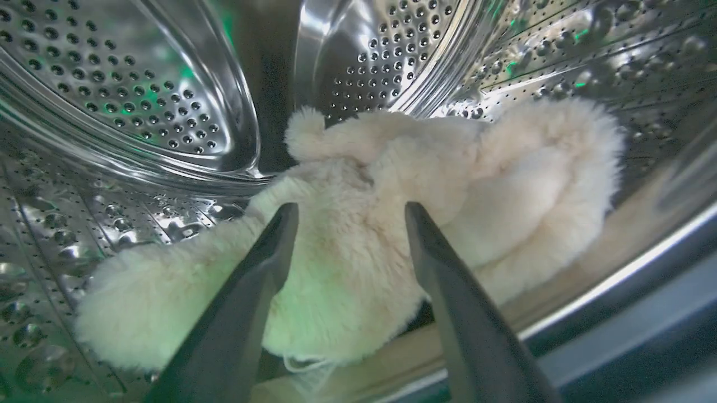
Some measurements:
How far is the point at [552, 225] to the point at [647, 248]?
[a] 22 mm [b] 32 mm
[b] 32 mm
Report the depth value at the point at [661, 194].
[a] 103 mm [b] 145 mm [c] 286 mm [d] 204 mm
[a] 103 mm
Which is the closer of the two, the point at [548, 209] or the point at [647, 248]?
[a] the point at [647, 248] [b] the point at [548, 209]
[a] the point at [647, 248]
distance camera the point at [389, 275]
[a] 127 mm [b] 76 mm [c] 45 mm [d] 213 mm
[a] 127 mm
How long would a straight line from the point at [548, 209] to the point at [661, 194] be?
[a] 40 mm [b] 19 mm
[a] 40 mm
Between the point at [654, 235] and the point at [305, 387], what's the distance?
[a] 269 mm [b] 152 mm [c] 86 mm
[b] 152 mm
How far does the camera sit from the point at [654, 235]?
[a] 97 mm [b] 47 mm
[a] 97 mm
